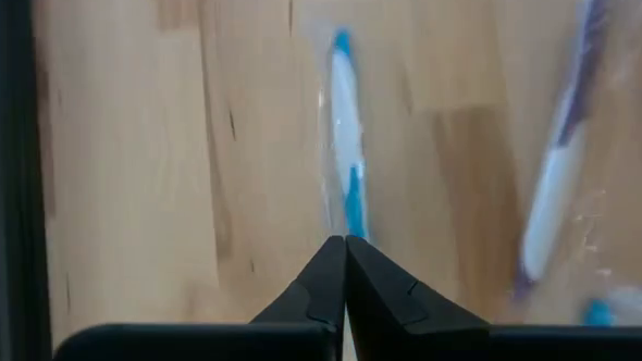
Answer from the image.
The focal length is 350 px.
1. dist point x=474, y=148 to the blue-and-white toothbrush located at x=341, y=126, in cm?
Looks like 5.6 cm.
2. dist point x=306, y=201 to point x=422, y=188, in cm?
Looks like 5.0 cm.
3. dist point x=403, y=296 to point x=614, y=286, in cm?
Looks like 11.8 cm.
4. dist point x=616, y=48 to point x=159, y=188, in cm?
Looks like 20.2 cm.
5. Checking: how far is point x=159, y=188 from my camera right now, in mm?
About 168 mm.
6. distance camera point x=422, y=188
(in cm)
Looks like 14.7 cm.
